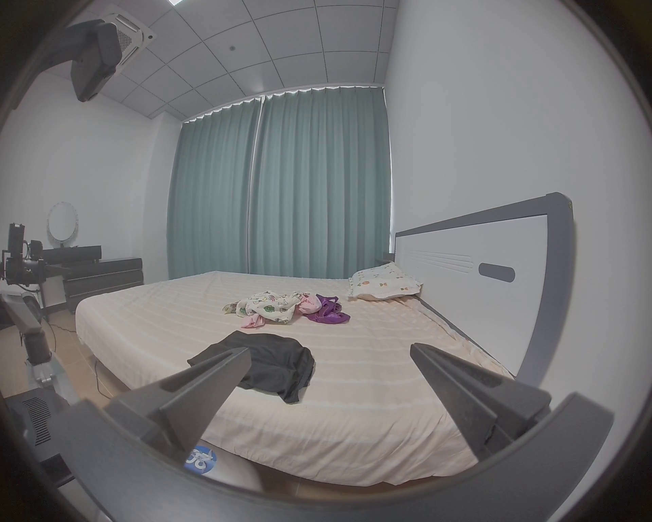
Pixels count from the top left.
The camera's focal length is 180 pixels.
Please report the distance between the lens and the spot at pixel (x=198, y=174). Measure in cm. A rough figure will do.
210cm

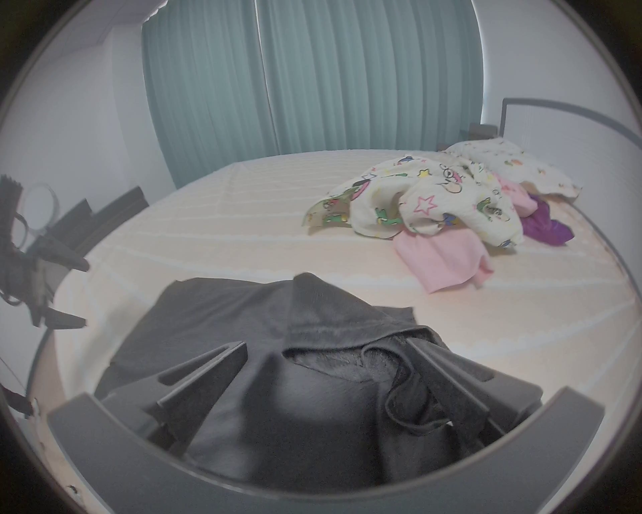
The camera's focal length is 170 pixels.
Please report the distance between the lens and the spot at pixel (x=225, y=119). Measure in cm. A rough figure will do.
122cm

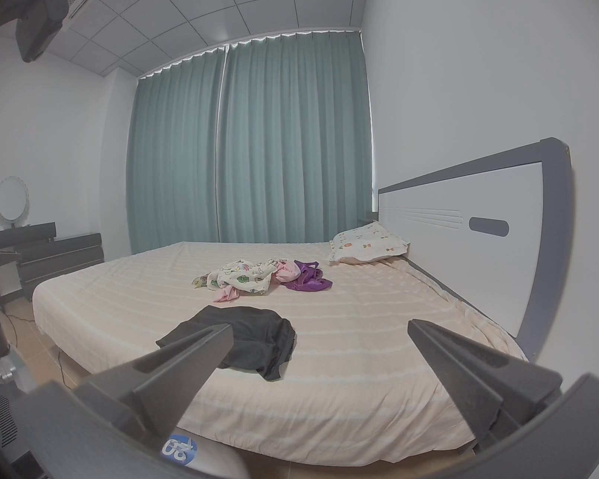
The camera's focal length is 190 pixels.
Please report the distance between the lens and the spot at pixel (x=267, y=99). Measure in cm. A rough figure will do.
181cm

